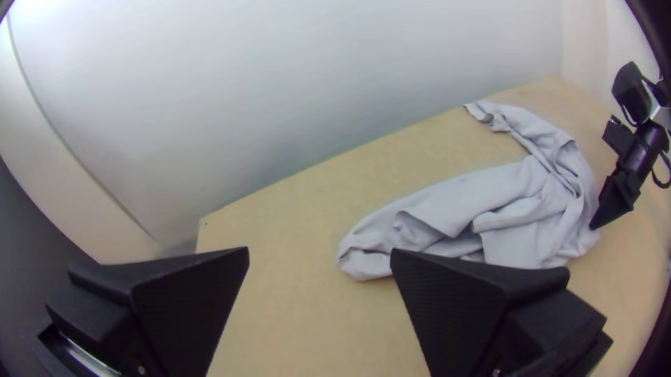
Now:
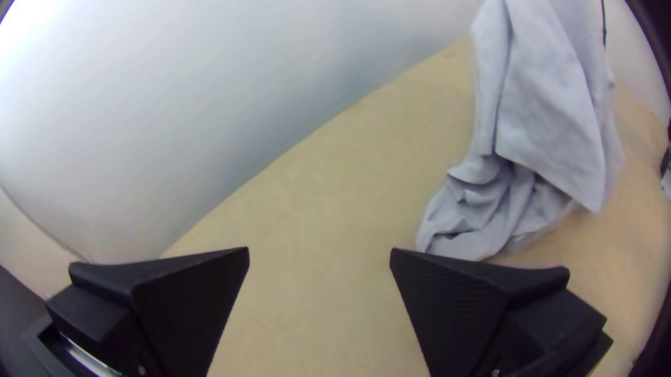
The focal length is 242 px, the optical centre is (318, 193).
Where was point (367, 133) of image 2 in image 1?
[442, 149]
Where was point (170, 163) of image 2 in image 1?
[240, 127]
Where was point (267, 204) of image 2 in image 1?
[338, 191]
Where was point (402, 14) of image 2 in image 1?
[486, 43]
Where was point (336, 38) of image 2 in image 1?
[425, 51]
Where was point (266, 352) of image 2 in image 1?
[315, 330]
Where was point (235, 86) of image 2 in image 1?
[325, 70]
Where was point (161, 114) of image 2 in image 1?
[244, 77]
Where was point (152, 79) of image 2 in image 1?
[243, 41]
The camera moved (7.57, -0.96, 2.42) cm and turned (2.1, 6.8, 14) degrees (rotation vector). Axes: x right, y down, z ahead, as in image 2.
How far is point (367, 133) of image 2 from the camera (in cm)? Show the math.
Same point in image 1: (442, 149)
Lens distortion: too large to triangulate
Estimated depth ≈ 42.2 cm
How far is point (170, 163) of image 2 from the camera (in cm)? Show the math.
Same point in image 1: (240, 127)
Lens distortion: too large to triangulate
Estimated depth ≈ 50.9 cm
